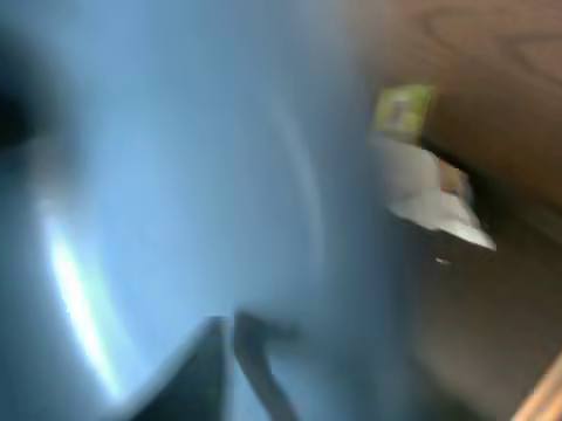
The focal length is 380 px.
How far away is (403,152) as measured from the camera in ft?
1.16

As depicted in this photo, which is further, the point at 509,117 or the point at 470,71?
the point at 470,71

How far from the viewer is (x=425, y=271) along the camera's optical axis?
34.7 centimetres

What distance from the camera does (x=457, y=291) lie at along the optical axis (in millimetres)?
329

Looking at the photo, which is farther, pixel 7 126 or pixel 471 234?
pixel 471 234

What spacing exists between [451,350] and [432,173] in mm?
155

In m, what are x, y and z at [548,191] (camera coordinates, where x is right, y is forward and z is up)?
(0.242, 0.326, 0.017)

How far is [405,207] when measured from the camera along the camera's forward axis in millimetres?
355

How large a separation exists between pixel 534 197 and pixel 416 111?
0.13m

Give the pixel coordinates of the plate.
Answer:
(170,176)

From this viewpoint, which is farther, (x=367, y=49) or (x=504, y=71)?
(x=367, y=49)

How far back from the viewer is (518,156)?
1.146ft

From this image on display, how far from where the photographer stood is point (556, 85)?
1.172 ft

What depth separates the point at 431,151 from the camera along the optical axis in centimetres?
38.5

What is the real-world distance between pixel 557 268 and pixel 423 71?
0.26 meters

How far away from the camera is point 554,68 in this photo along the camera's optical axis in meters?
0.36

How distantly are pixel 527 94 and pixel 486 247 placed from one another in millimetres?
169

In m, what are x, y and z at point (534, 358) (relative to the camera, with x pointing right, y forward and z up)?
(0.200, 0.285, -0.117)
